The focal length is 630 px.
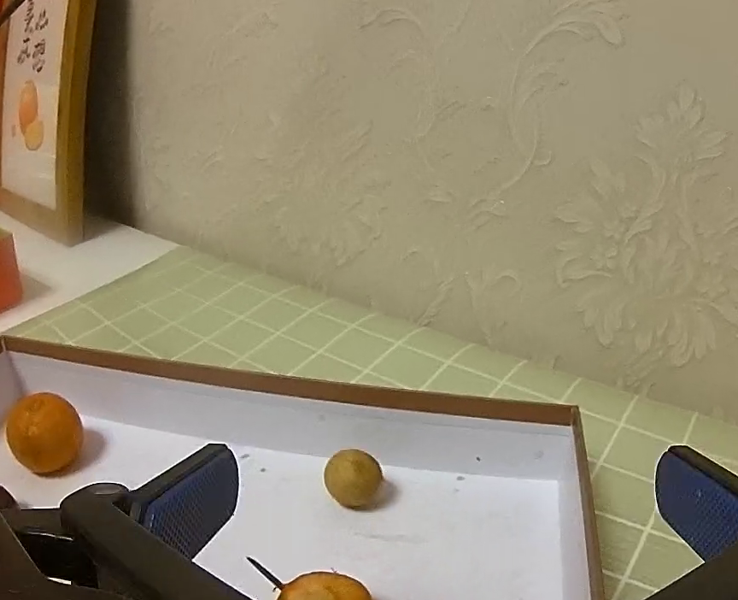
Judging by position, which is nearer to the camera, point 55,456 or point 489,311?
point 55,456

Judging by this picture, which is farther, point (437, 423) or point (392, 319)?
point (392, 319)

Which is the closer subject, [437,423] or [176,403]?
[437,423]

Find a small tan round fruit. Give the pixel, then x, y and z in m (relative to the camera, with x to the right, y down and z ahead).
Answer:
[354, 478], at (-0.008, 0.079, 0.278)

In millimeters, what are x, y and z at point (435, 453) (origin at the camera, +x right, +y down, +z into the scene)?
(31, 75, 304)

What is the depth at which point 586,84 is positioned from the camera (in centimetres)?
34.3

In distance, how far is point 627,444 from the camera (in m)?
0.322

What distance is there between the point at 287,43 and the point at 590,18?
9.43 inches

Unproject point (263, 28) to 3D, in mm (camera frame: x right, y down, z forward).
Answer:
(-89, -215, 475)

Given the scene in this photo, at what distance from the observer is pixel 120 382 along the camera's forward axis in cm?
33.1

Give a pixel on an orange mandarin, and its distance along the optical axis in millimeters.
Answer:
(42, 431), 289 millimeters

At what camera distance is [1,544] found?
2.75 inches

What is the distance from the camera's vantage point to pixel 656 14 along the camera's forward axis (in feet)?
0.991

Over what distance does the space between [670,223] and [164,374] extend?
295 millimetres

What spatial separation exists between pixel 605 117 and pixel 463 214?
0.393 feet

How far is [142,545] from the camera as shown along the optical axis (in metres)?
0.077

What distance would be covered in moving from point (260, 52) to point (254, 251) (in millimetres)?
175

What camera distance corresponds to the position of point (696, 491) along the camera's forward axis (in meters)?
0.105

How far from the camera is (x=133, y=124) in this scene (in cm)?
62.3
